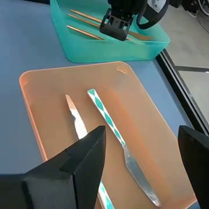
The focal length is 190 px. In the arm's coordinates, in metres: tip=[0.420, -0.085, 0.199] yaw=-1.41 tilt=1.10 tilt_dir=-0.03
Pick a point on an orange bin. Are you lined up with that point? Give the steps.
Orange bin: at (37, 110)
Going straight down, the gripper lands at: (86, 208)
Offset right in the picture ≈ -0.101 m
Offset up in the picture ≈ 0.132 m
Picture right, in the arm's axes = (cos(yaw), sin(yaw)) = (cos(-1.41), sin(-1.41)) = (0.160, -0.987)
Picture up, in the arm's axes = (-sin(yaw), cos(yaw)) = (0.987, 0.160)
Move = offset right × picture right + offset up × picture up = -0.101 × (0.160, -0.987) + 0.132 × (0.987, 0.160) = (0.114, 0.121) m
Target = tip + move = (0.420, -0.085) + (0.114, 0.121) = (0.534, 0.036) m
Distance to move = √(0.114² + 0.121²) = 0.166 m
Lined up (within 0.02 m)? 0.166 ≥ 0.02, so no
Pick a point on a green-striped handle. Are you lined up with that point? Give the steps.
Green-striped handle: at (110, 122)
Going straight down, the gripper lands at: (86, 208)
Offset right in the picture ≈ 0.020 m
Offset up in the picture ≈ 0.134 m
Picture right, in the arm's axes = (cos(yaw), sin(yaw)) = (cos(-1.41), sin(-1.41)) = (0.160, -0.987)
Picture up, in the arm's axes = (-sin(yaw), cos(yaw)) = (0.987, 0.160)
Move = offset right × picture right + offset up × picture up = 0.020 × (0.160, -0.987) + 0.134 × (0.987, 0.160) = (0.135, 0.002) m
Target = tip + move = (0.420, -0.085) + (0.135, 0.002) = (0.555, -0.083) m
Distance to move = √(0.135² + 0.002²) = 0.135 m
Lined up (within 0.02 m)? 0.135 ≥ 0.02, so no
